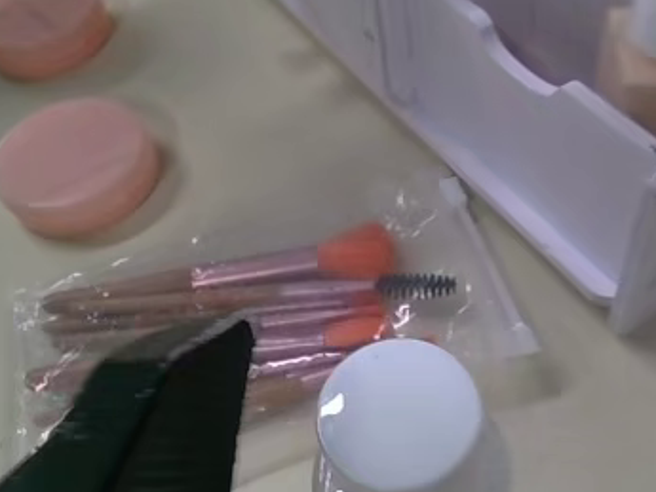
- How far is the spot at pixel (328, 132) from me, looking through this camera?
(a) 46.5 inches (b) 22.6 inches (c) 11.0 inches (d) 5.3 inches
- c
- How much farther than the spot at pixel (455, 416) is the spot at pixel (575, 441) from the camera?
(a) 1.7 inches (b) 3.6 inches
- b
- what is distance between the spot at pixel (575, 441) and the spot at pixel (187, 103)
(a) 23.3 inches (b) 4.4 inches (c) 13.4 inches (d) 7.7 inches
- d
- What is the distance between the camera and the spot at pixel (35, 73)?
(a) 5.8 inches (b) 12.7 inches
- b
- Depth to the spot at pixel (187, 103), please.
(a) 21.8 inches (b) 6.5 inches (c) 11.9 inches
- c
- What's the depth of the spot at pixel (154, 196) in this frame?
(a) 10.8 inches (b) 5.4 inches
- a
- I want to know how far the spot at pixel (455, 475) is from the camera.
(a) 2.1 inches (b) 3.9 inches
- b
